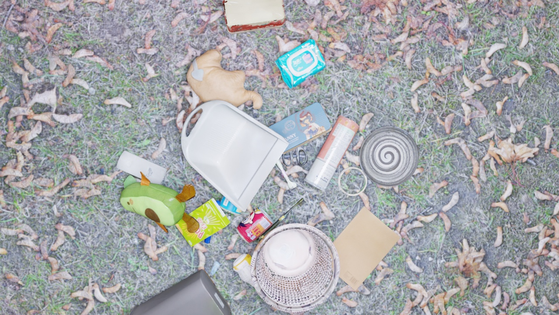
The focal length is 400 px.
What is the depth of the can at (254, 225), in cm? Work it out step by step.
Edges: (241, 237), (267, 214)
True size across the line of sight ~ 10.1 cm
Size in the image = sqrt((267 - 241)**2 + (237 - 214)**2) = 35 px
Depth = focal length * true size / size in the image = 400 * 10.1 / 35 = 115.4 cm
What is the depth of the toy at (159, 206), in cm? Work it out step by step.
Edges: (120, 202), (198, 222)
True size across the line of sight ~ 21.9 cm
Size in the image = sqrt((198 - 120)**2 + (222 - 202)**2) = 81 px
Depth = focal length * true size / size in the image = 400 * 21.9 / 81 = 108.1 cm
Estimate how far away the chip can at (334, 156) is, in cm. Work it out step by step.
Edges: (350, 119), (313, 186)
True size across the line of sight ~ 21.9 cm
Size in the image = sqrt((350 - 313)**2 + (186 - 119)**2) = 77 px
Depth = focal length * true size / size in the image = 400 * 21.9 / 77 = 113.8 cm
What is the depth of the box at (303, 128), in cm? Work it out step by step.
Edges: (272, 130), (321, 105)
True size across the line of sight ~ 15.6 cm
Size in the image = sqrt((321 - 272)**2 + (130 - 105)**2) = 55 px
Depth = focal length * true size / size in the image = 400 * 15.6 / 55 = 113.5 cm
